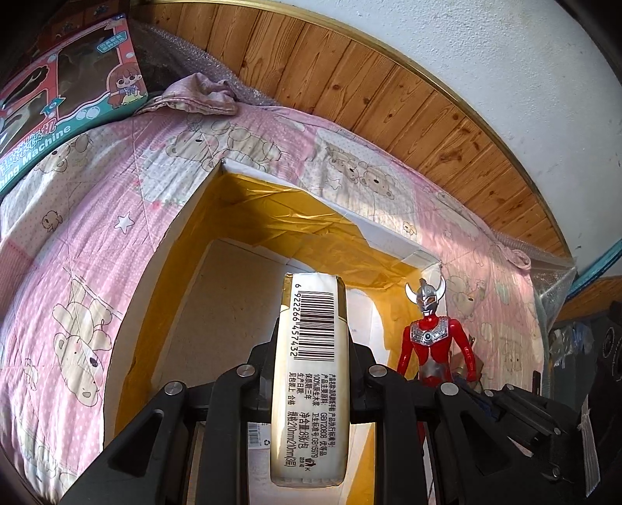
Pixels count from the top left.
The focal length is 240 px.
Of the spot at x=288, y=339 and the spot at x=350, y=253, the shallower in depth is the spot at x=288, y=339.
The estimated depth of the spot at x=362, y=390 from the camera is 74 millimetres.
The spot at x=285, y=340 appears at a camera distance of 75 millimetres.
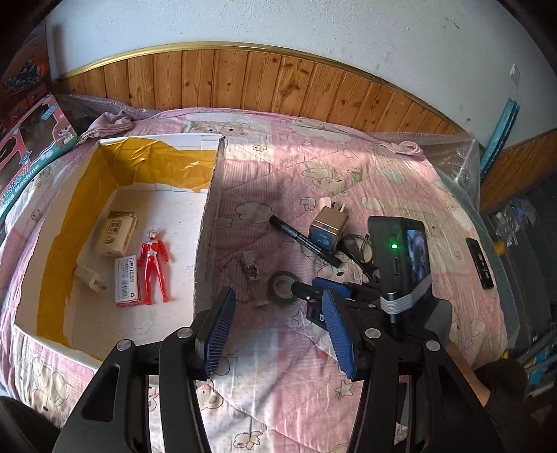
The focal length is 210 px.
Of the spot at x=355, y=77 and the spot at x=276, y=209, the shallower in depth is the spot at x=276, y=209.
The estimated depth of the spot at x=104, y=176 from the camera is 271 millimetres.
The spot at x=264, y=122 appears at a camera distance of 559 millimetres.
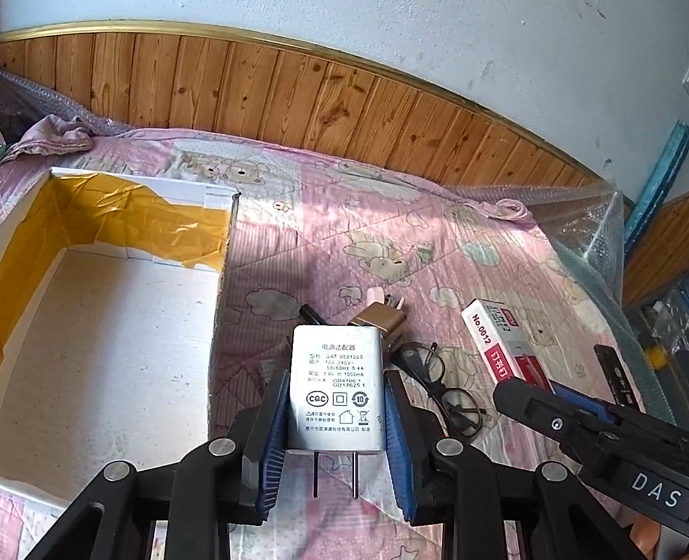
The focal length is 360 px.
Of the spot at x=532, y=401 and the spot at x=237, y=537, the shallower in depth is the spot at x=532, y=401.
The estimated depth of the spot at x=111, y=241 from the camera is 353 millimetres.
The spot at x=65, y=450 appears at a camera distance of 209 millimetres.
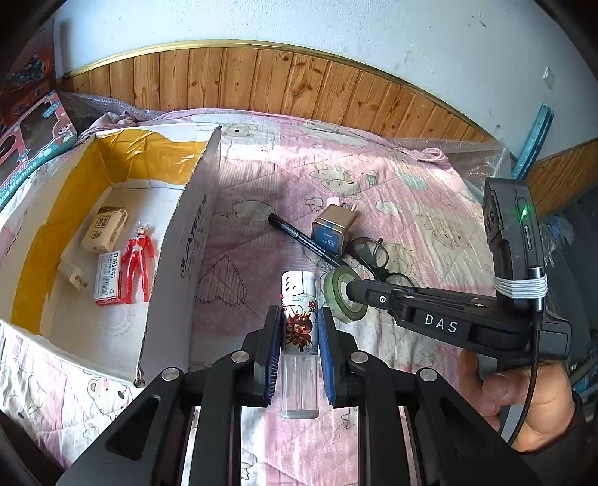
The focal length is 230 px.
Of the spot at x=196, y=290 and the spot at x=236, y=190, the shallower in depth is the spot at x=196, y=290.
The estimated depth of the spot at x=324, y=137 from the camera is 570 millimetres.
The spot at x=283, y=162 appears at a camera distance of 444 millimetres.
